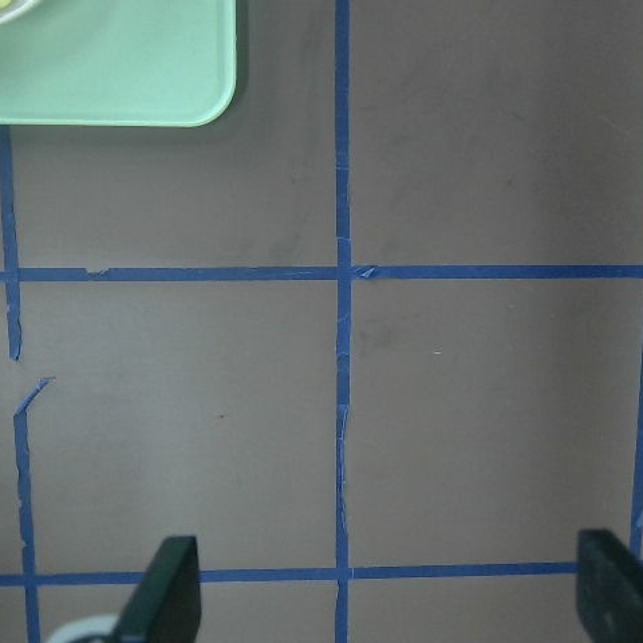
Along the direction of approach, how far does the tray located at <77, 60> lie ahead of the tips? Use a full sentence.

Looking down the gripper's axis, the fingertips are behind the tray located at <77, 60> by 30.1 centimeters.

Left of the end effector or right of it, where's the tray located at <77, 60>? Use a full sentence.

From the hand's current position, the tray located at <77, 60> is to the left.

